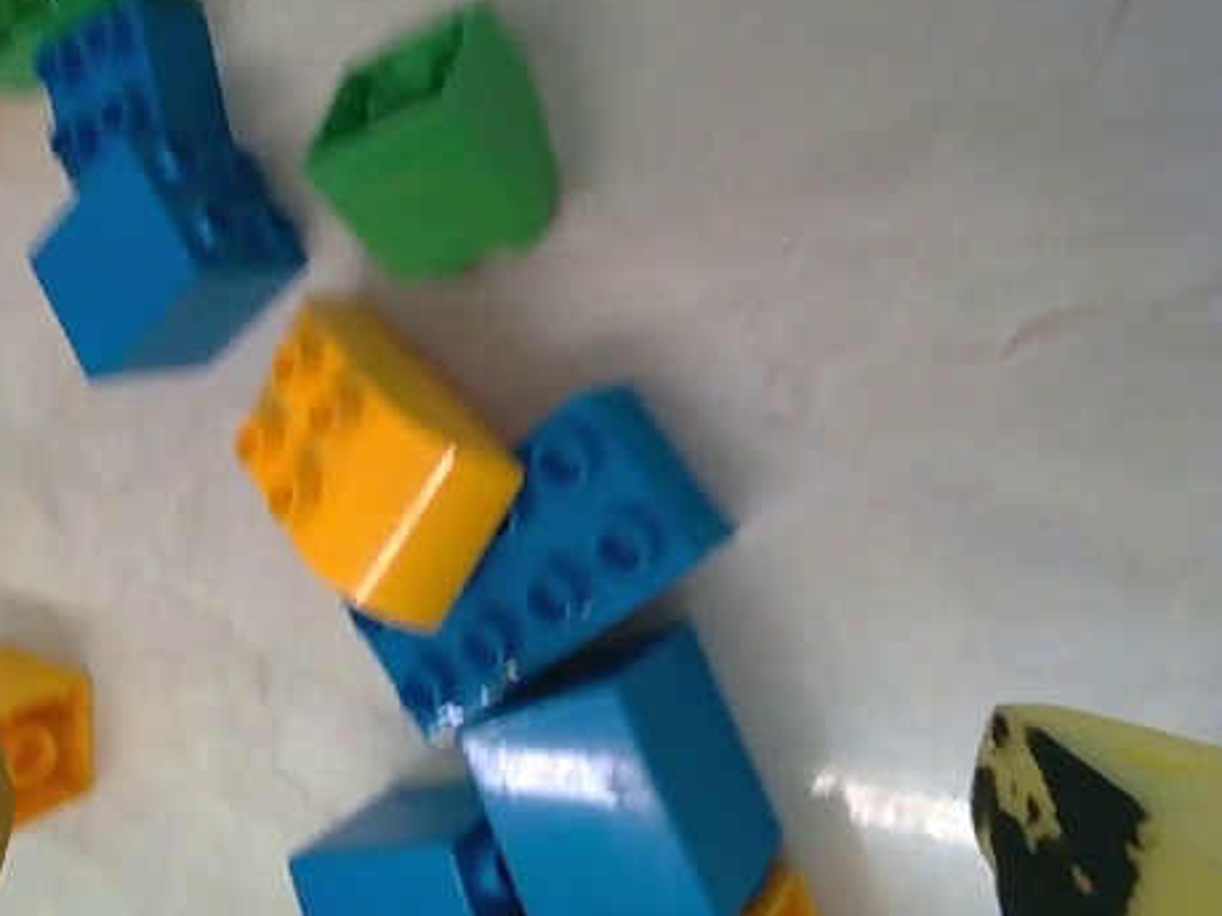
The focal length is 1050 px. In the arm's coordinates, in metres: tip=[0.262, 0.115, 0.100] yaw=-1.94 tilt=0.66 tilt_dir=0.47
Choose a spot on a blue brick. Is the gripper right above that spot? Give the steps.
Blue brick: pixel (611, 523)
Going straight down, the gripper lands at: (767, 562)
Error right in the picture ≈ -0.018 m
Error up in the picture ≈ 0.009 m
Picture right, in the arm's axes = (cos(yaw), sin(yaw)) = (cos(-1.94), sin(-1.94)) = (-0.361, -0.933)
Picture up, in the arm's axes = (-sin(yaw), cos(yaw)) = (0.933, -0.361)
Move = error right * picture right + error up * picture up = -0.018 * (-0.361, -0.933) + 0.009 * (0.933, -0.361) = (0.015, 0.014) m
Goal = tip + move = (0.262, 0.115) + (0.015, 0.014) = (0.277, 0.129) m
Length of the move = sqrt(0.015^2 + 0.014^2) = 0.021 m
Lined up (within 0.02 m)? 0.021 >= 0.02, so no
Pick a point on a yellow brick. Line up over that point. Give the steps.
Yellow brick: pixel (382, 472)
Going straight down, the gripper lands at: (767, 562)
Error right in the picture ≈ -0.051 m
Error up in the picture ≈ 0.017 m
Picture right, in the arm's axes = (cos(yaw), sin(yaw)) = (cos(-1.94), sin(-1.94)) = (-0.361, -0.933)
Picture up, in the arm's axes = (-sin(yaw), cos(yaw)) = (0.933, -0.361)
Move = error right * picture right + error up * picture up = -0.051 * (-0.361, -0.933) + 0.017 * (0.933, -0.361) = (0.034, 0.041) m
Goal = tip + move = (0.262, 0.115) + (0.034, 0.041) = (0.296, 0.156) m
Length of the move = sqrt(0.034^2 + 0.041^2) = 0.053 m
Lined up before the move (within 0.02 m)? 0.053 >= 0.02, so no
